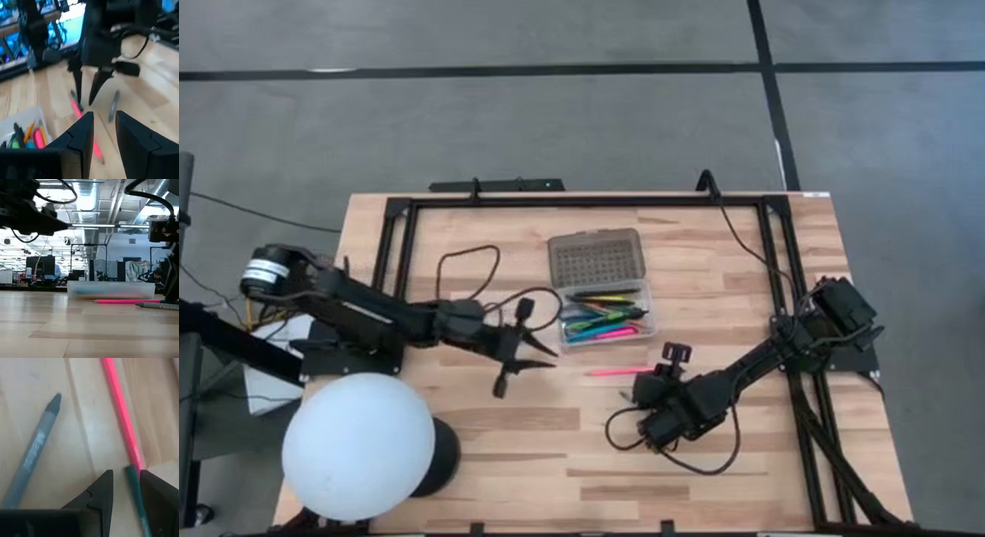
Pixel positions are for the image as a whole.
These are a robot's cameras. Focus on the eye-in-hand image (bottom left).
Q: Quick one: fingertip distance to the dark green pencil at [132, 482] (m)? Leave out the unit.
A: 0.015
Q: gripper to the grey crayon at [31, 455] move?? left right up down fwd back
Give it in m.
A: left 0.058; up 0.019; back 0.007
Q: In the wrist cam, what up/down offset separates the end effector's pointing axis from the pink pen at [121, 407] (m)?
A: up 0.042
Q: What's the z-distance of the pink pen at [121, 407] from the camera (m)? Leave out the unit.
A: 0.123
